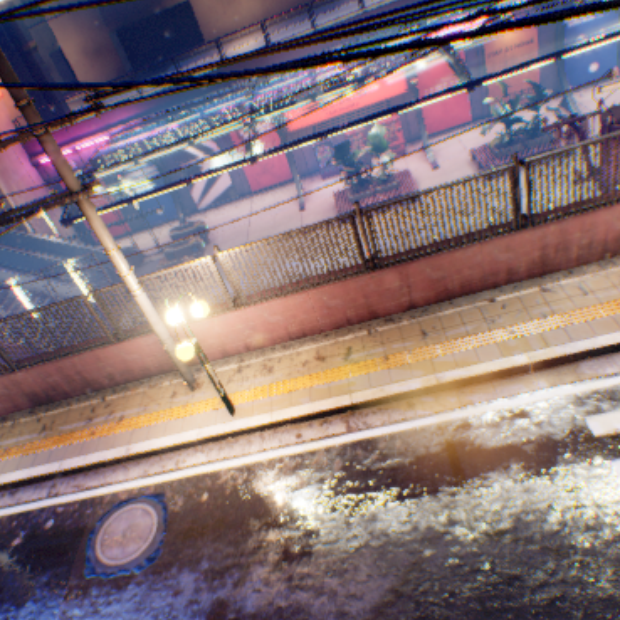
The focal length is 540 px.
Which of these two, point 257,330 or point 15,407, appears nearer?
point 257,330

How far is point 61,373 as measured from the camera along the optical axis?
1064cm

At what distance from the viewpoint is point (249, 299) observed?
10.1 m

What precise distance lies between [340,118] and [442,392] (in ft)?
83.1

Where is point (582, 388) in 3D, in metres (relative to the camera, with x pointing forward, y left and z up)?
(7.90, -3.87, -1.17)

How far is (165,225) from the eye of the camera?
33917 mm

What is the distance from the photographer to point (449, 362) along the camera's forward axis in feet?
28.8

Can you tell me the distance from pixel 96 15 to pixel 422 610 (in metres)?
52.1

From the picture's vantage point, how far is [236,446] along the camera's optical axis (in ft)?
29.2

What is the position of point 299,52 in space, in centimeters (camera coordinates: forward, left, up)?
(2895, 66, 1320)

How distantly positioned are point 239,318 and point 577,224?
5955 millimetres

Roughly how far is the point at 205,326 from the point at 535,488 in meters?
6.14

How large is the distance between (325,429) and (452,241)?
3.79m

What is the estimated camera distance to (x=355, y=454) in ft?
26.5

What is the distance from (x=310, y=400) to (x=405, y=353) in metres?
1.82

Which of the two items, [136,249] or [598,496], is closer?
[598,496]

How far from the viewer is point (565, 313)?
8.91m

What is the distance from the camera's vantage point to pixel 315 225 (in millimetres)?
8942

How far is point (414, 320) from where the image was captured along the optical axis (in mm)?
9883

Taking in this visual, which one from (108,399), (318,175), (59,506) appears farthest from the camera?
(318,175)

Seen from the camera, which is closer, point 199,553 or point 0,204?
point 199,553

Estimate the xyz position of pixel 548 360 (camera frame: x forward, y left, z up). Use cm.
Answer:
(828, -355, -80)

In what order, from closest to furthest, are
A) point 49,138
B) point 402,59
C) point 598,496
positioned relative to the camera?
point 598,496 → point 49,138 → point 402,59
